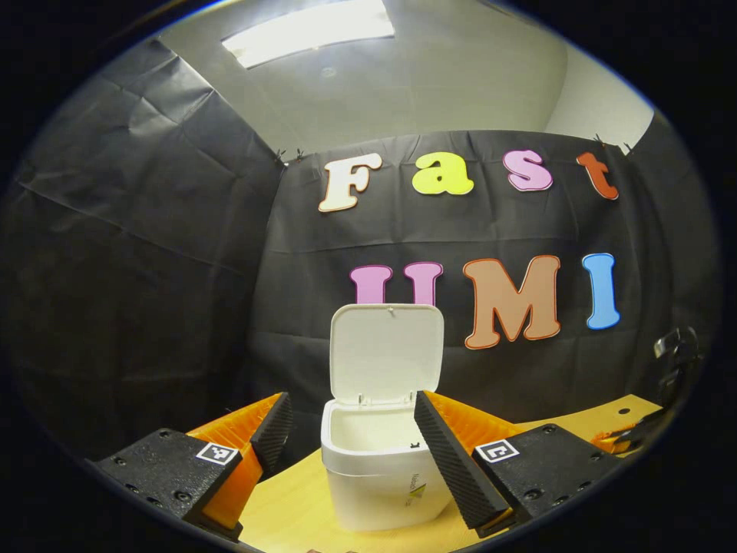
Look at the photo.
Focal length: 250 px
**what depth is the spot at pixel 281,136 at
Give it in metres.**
1.776 metres

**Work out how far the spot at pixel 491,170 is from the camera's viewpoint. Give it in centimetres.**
73.7 centimetres

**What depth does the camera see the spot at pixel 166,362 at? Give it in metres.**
0.417 metres

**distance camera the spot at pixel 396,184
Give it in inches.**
33.2 inches

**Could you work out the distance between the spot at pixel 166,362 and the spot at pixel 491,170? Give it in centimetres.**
123.0 centimetres

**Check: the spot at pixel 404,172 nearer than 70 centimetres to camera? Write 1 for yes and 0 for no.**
0

